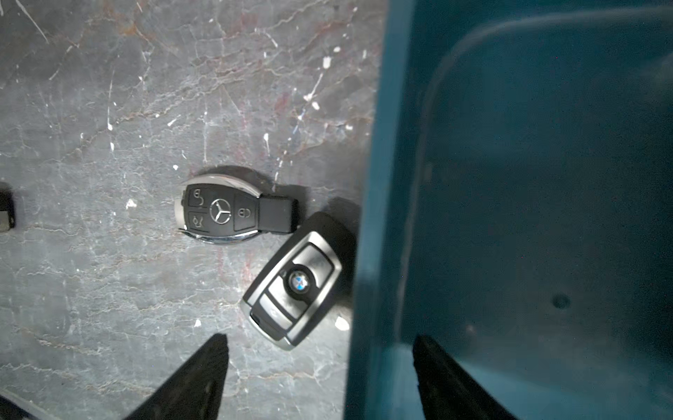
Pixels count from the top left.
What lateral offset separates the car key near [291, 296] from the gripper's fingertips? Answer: Left by 1.7 centimeters
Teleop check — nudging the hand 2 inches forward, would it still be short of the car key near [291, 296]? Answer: No
